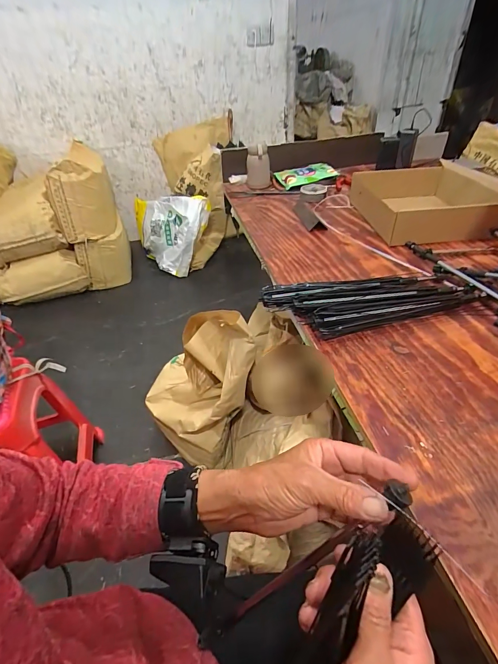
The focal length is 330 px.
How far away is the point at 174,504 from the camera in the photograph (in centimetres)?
29.4

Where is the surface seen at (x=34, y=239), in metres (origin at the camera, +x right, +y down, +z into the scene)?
(-1.431, -0.618, 2.190)

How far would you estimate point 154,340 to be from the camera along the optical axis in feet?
6.285

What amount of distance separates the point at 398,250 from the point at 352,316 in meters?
0.336

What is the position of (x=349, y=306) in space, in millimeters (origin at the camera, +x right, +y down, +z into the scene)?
(172, -44, 560)

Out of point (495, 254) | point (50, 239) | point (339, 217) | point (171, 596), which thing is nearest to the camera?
point (171, 596)

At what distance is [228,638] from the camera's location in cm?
38.6

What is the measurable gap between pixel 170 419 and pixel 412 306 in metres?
0.759

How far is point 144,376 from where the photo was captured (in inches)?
65.71

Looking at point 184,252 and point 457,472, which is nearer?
point 457,472

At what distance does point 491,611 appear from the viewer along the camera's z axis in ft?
0.861

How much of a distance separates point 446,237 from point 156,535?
882mm

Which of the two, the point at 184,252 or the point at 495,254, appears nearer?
the point at 495,254

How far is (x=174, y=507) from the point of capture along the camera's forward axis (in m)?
0.293

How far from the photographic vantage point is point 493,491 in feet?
1.101

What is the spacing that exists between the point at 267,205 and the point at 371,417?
0.879 metres

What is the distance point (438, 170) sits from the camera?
3.315ft

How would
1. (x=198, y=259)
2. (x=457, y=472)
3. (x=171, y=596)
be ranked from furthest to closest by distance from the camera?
(x=198, y=259) > (x=171, y=596) > (x=457, y=472)

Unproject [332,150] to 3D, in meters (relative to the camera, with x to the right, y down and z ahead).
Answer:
(0.356, -0.776, 1.400)

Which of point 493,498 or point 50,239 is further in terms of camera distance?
point 50,239

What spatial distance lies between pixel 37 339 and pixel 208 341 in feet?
5.191

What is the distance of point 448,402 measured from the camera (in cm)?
42.4

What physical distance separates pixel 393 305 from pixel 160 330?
5.253 feet
